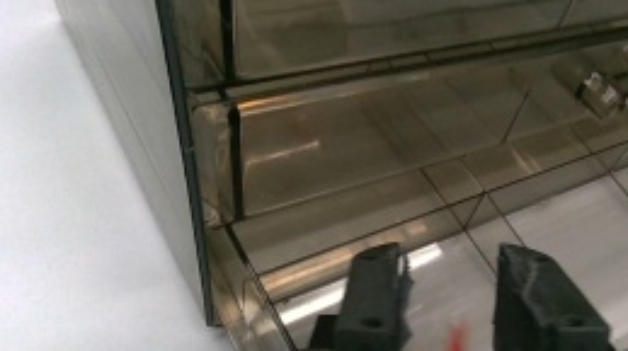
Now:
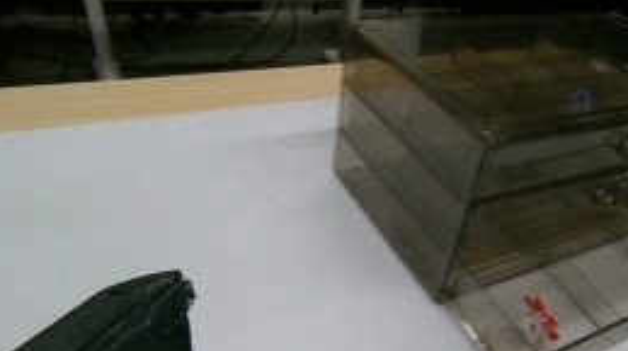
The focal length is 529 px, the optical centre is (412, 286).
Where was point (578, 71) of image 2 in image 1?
out of view
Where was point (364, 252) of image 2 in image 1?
[77, 199]
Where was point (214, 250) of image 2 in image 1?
out of view
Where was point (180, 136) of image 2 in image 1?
out of view
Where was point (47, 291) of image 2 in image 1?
out of view
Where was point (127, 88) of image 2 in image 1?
out of view
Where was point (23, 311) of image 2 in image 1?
out of view
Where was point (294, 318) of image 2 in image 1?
out of view
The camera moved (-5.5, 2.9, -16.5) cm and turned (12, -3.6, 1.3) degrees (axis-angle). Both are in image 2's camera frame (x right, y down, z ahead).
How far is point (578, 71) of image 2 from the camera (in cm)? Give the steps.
In image 1: out of view, so can't triangulate
Estimated depth ~ 37.9 cm
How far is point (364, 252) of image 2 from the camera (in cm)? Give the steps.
In image 1: (77, 199)
Lens distortion: small
With the camera's turn undone = (77, 199) rotated by (-12, 3.6, -1.3) degrees = (125, 319)
Shift in x = 125 - 364 = -239 px
Pixels from centre = 125 - 412 = -287 px
Depth = (focal length * move right - pixels from centre * move ahead) / shift = (529 * (-5.5) - (-287) * (-16.5)) / (-239) = (-2909.5 - 4735.5) / (-239) = -7645 / (-239) = 32.0 cm
